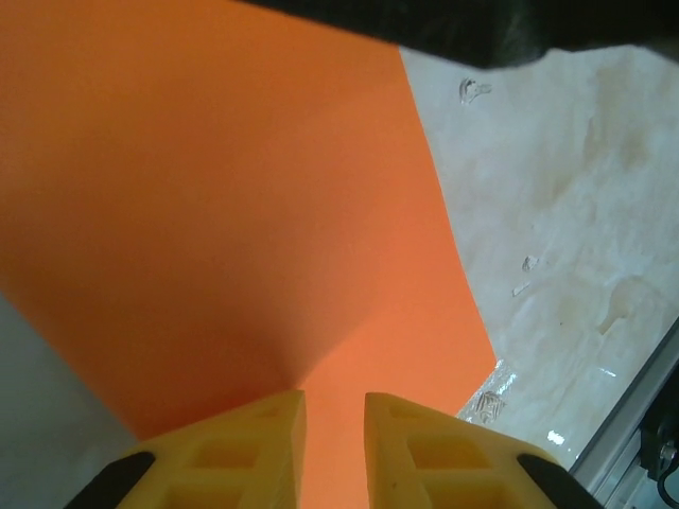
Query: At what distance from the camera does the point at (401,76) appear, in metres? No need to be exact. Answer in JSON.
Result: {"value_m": 0.10}
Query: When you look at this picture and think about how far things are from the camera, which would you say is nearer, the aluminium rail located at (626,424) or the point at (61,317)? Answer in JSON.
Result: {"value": "point at (61,317)"}
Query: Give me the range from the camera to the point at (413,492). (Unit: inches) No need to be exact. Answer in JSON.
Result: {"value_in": 2}
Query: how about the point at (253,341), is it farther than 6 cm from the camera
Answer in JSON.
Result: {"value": true}
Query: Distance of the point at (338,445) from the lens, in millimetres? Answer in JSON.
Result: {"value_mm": 120}
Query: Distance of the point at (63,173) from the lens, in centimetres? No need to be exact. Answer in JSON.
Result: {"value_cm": 7}
